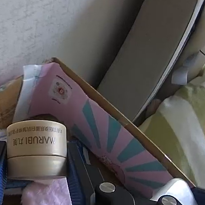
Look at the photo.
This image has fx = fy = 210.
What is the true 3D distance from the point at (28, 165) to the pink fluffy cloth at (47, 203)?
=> About 10.5 cm.
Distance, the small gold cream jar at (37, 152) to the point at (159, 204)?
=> Looks like 6.3 cm.
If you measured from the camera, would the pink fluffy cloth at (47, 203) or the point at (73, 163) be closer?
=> Going with the point at (73, 163).
